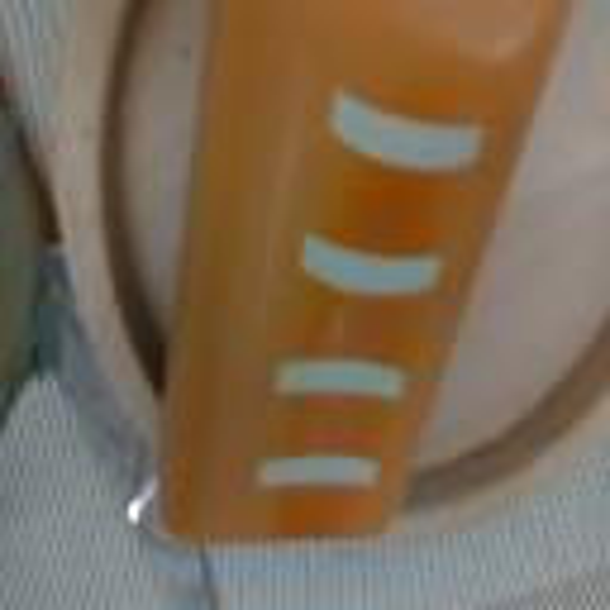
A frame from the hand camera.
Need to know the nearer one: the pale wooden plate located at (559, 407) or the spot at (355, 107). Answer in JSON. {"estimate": "spot at (355, 107)"}
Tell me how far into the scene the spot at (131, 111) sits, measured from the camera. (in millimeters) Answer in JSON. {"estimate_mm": 109}
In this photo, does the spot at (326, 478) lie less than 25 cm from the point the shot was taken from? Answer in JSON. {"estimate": true}
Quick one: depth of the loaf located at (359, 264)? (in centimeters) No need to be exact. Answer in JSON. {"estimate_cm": 9}
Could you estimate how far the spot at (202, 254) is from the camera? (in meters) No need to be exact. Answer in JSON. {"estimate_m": 0.09}
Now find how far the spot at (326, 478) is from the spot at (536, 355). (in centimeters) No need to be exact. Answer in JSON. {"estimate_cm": 6}
